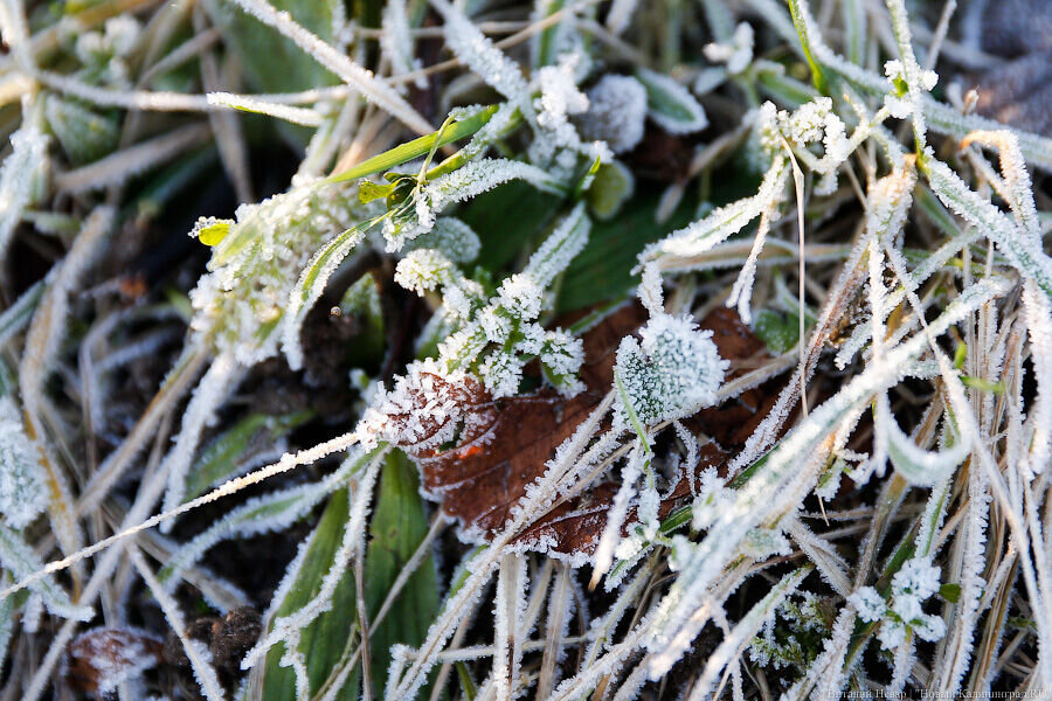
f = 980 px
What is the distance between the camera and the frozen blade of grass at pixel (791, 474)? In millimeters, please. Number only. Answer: 141
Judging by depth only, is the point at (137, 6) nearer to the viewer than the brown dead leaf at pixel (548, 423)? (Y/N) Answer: N.
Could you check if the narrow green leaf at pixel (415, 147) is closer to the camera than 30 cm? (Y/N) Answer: Y.
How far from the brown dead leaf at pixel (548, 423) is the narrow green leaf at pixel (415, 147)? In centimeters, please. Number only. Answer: 4.8
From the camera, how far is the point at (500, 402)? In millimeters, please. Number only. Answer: 160
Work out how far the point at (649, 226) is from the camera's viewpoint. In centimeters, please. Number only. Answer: 17.9
